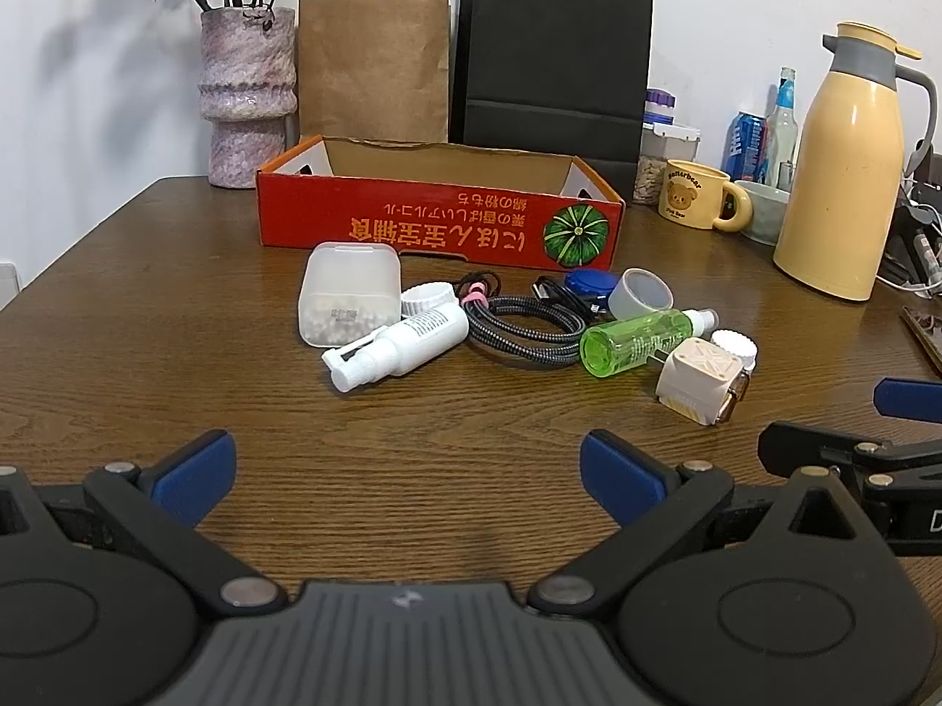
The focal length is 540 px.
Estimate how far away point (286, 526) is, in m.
0.209
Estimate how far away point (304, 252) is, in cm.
48.9
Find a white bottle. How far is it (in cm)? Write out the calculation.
Pixel: (398, 349)
Edge pixels: (390, 326), (408, 371)
Size in the image = sqrt((408 - 390)^2 + (371 - 326)^2) = 48 px
Actual size: about 2.8 cm
Distance = focal length * actual size / size in the image = 540 * 2.8 / 48 = 31.5 cm
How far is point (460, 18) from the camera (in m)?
0.665
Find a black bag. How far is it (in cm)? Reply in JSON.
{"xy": [550, 71], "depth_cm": 64.1}
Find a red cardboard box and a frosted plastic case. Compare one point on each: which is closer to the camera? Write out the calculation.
Red cardboard box: pixel (478, 205), depth: about 45.7 cm
Frosted plastic case: pixel (349, 296), depth: about 33.0 cm
Compare the depths: 33.0 < 45.7
Closer: frosted plastic case
